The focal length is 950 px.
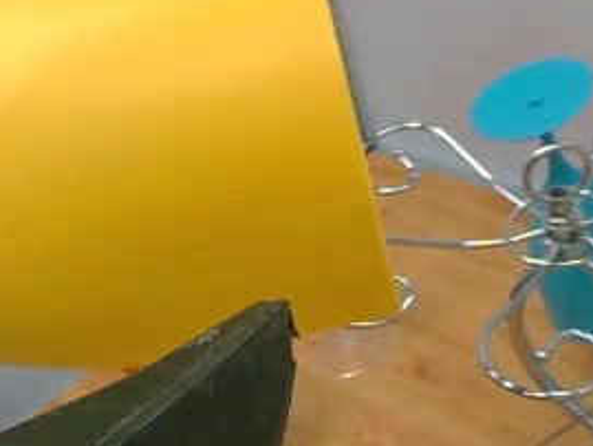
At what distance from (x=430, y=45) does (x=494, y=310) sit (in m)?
0.311

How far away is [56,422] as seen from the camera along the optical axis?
105 millimetres

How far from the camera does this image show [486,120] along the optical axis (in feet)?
1.708

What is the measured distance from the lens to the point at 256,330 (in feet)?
0.444

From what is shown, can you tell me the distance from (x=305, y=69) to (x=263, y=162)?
1.6 cm

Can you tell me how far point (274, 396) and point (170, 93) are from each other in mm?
48

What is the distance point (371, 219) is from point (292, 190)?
0.043 ft

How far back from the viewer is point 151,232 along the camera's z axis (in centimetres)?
15.8

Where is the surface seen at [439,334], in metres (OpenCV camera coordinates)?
(0.133, 0.103, 0.874)

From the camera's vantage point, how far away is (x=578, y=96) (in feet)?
1.633

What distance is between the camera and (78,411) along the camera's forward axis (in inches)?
4.14

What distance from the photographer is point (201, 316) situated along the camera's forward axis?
0.546 feet

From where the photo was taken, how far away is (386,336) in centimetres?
89.1

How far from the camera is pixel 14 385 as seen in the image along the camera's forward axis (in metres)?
0.990

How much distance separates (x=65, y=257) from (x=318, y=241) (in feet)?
0.130

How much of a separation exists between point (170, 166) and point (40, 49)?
2.9 cm

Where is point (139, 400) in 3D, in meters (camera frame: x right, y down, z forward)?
(-0.016, 0.019, 0.109)

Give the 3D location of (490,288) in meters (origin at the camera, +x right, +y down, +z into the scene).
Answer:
(0.186, 0.063, 0.900)
